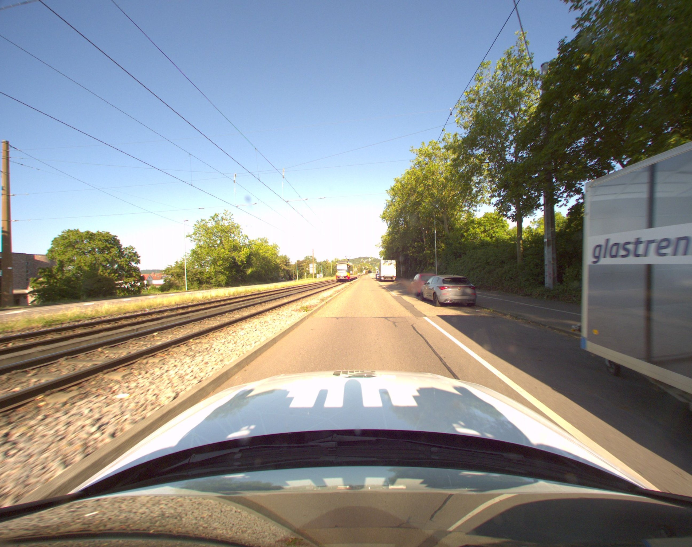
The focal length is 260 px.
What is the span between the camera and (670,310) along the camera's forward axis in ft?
7.78

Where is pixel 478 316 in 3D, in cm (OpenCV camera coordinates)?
(445, 152, 906)

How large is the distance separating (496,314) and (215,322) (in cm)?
973

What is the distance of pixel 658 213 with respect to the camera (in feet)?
8.10

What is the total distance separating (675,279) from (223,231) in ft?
168

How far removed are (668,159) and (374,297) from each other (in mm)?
14313

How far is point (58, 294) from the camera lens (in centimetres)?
2836

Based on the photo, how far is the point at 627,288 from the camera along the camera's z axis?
2789 mm

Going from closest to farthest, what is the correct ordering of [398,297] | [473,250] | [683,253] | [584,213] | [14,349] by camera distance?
[683,253]
[584,213]
[14,349]
[398,297]
[473,250]

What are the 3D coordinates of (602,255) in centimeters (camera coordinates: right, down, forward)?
(301, -19, 310)

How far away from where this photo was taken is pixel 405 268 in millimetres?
63614

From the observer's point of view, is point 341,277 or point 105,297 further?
point 341,277

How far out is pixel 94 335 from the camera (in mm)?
6135

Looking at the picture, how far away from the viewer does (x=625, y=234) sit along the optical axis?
2.81 m

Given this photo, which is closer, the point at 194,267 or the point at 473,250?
the point at 473,250

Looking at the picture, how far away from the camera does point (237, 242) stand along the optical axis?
49622 millimetres

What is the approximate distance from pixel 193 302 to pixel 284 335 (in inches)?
433

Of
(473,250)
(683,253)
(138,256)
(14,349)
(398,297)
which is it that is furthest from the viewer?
(138,256)

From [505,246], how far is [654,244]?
62.2 ft

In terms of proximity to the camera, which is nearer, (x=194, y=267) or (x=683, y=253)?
(x=683, y=253)

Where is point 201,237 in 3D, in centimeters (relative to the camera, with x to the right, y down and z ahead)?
(-2664, -613, 4608)

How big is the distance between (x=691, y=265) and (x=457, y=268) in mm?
23429

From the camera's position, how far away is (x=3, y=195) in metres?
18.3
